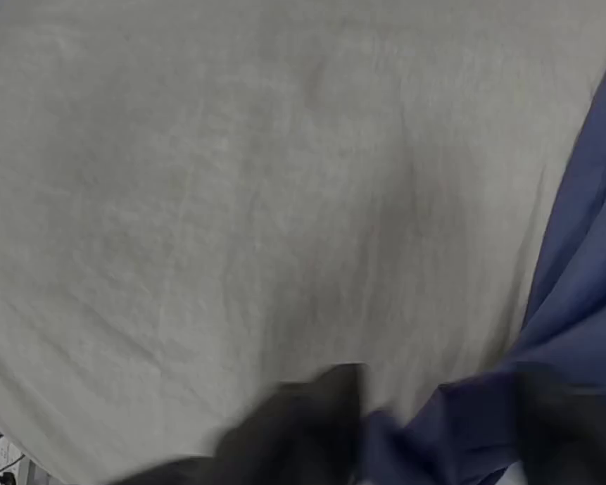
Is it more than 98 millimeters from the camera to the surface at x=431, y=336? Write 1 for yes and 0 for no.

1

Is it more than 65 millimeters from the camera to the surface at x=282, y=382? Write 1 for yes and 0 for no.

1

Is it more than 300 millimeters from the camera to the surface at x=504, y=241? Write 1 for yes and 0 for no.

0

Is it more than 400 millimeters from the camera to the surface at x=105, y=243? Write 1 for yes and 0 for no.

0

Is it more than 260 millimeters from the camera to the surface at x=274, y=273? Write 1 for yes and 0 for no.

0

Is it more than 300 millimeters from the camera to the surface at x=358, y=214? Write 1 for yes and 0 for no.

0

